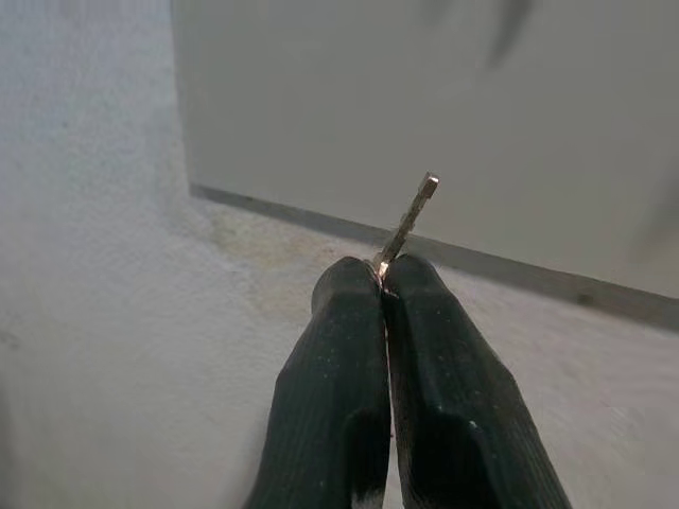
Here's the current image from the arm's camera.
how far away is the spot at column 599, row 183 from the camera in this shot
The depth is 10.0 cm.
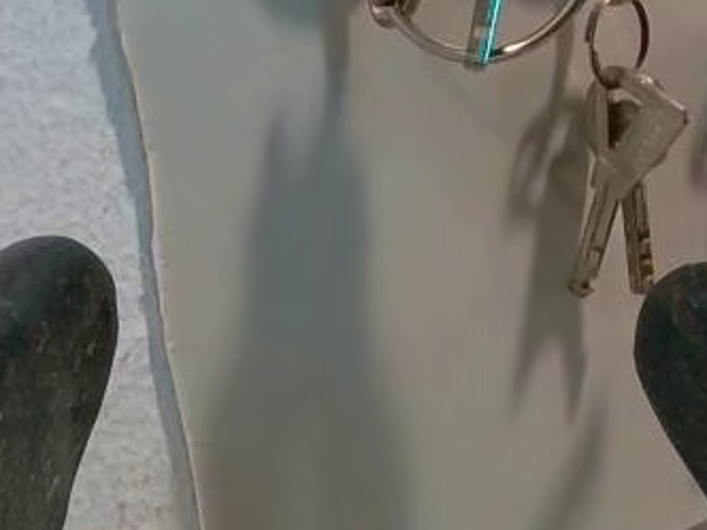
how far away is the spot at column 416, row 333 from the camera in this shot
The depth is 21.2 cm.
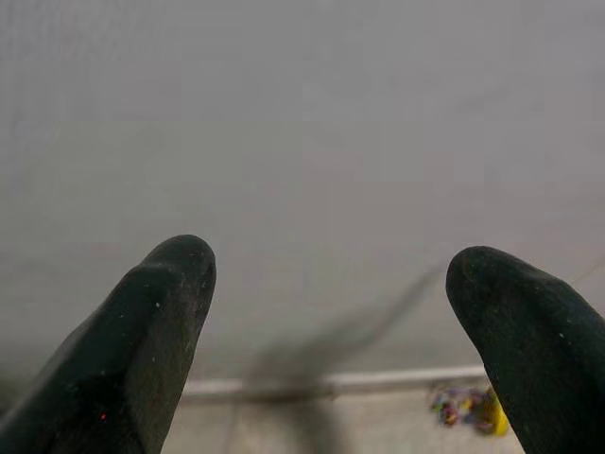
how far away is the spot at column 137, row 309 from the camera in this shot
The depth is 6.5 cm.
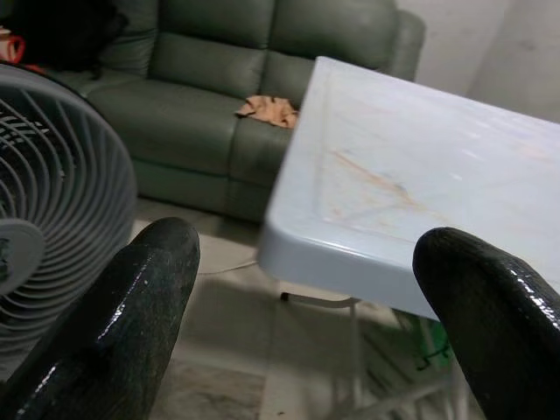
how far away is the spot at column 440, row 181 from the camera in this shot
The depth is 40.4 cm.
